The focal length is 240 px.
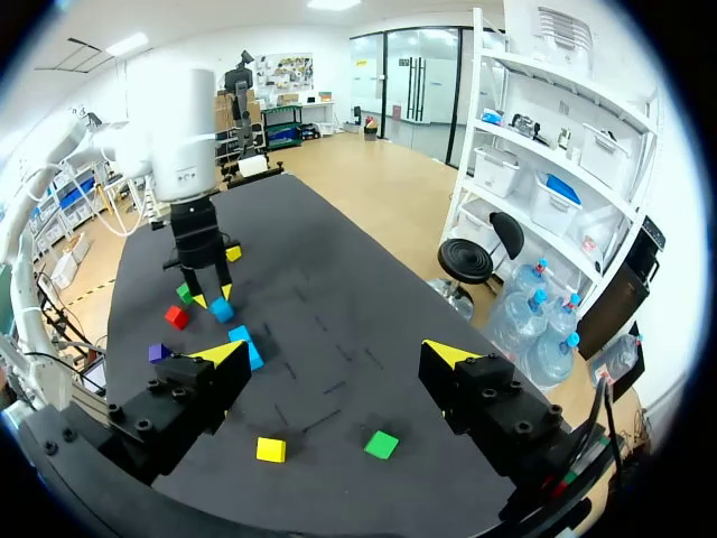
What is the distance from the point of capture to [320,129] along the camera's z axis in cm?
397.3

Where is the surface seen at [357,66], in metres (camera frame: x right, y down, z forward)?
(0.277, -3.652, 3.326)

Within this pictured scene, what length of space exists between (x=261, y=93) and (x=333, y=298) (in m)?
4.42

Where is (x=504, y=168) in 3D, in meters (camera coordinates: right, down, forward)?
(0.897, -0.514, 1.017)

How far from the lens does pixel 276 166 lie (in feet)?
9.51

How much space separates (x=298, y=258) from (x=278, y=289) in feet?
0.31

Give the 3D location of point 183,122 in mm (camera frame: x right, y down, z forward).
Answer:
(-194, -168, 201)

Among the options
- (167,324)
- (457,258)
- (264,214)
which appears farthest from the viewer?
(457,258)

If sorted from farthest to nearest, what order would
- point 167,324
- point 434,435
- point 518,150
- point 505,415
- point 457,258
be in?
point 518,150 > point 457,258 > point 167,324 > point 434,435 > point 505,415

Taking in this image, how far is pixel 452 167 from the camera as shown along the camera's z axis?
9.916 feet

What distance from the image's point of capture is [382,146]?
11.756ft

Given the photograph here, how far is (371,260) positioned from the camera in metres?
0.50

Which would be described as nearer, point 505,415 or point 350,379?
point 505,415

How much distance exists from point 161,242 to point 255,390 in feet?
1.77

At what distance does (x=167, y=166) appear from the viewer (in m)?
0.22

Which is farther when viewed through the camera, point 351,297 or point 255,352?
point 351,297

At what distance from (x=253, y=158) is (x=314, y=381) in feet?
8.55

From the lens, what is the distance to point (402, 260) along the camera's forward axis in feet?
5.29

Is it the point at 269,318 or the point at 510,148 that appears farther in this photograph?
the point at 510,148

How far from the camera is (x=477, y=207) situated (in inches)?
55.38

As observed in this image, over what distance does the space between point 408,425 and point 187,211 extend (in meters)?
0.42

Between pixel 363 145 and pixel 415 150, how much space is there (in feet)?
2.83

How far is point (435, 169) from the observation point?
9.576ft
